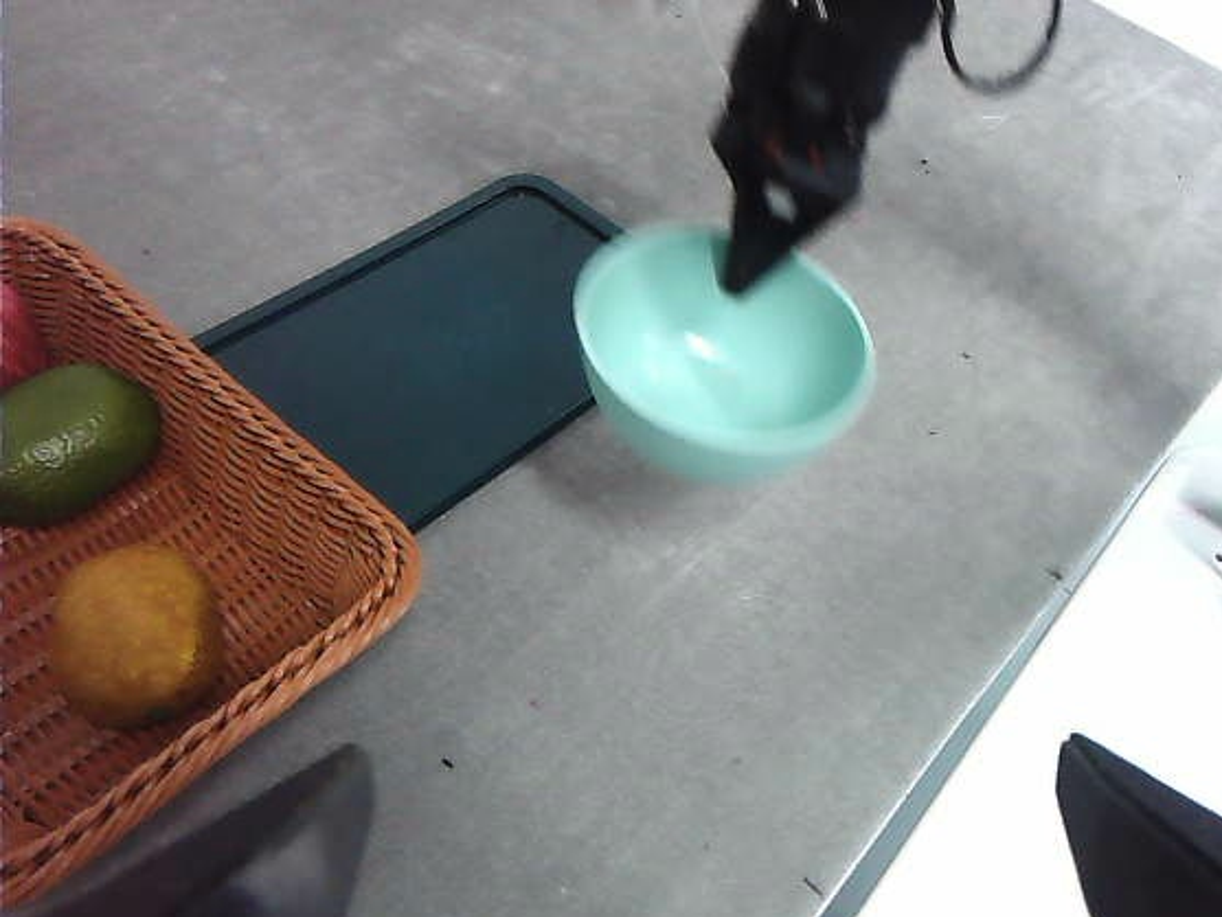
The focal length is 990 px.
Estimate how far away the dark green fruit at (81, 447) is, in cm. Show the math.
Real span: about 6.3 cm
Edges: (81, 363), (81, 512)
Apparent span = 512 - 363 = 149 px
Distance from the camera = focal length * real span / apparent span = 990 * 6.3 / 149 = 41.9 cm
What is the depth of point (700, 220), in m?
0.652
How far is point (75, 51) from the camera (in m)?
0.645
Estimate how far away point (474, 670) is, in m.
0.440
